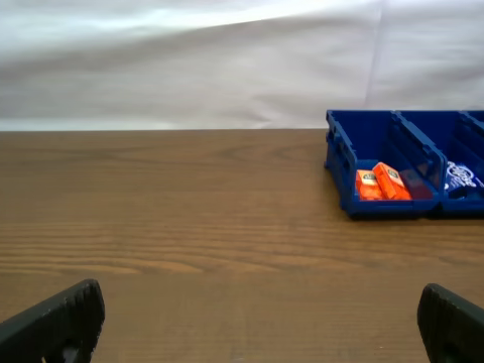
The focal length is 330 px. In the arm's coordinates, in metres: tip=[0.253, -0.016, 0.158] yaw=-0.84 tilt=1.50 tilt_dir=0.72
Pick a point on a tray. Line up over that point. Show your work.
Tray: at (342, 161)
Spot straight below the gripper: below the image
Error right in the image ≈ 0.091 m
Error up in the image ≈ 0.296 m
Image right, in the arm's axes = (cos(yaw), sin(yaw)) = (cos(-0.84), sin(-0.84)) = (0.667, -0.745)
Image up, in the arm's axes = (-sin(yaw), cos(yaw)) = (0.745, 0.667)
Move = error right × image right + error up × image up = 0.091 × (0.667, -0.745) + 0.296 × (0.745, 0.667) = (0.281, 0.130) m
Goal = tip + move = (0.253, -0.016) + (0.281, 0.130) = (0.534, 0.114) m
Length of the move = √(0.281² + 0.130²) = 0.310 m
Lined up already (within 0.02 m)? 0.310 ≥ 0.02, so no
